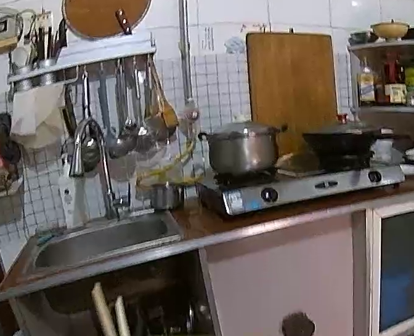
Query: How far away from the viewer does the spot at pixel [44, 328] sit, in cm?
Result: about 109.3 centimetres
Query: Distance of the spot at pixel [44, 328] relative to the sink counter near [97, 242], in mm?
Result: about 338 millimetres
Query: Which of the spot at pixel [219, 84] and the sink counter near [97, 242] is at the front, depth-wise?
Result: the sink counter near [97, 242]
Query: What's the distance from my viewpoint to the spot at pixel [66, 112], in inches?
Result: about 56.0 inches
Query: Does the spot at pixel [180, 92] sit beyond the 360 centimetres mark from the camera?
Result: no
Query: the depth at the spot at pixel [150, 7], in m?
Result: about 1.526 metres
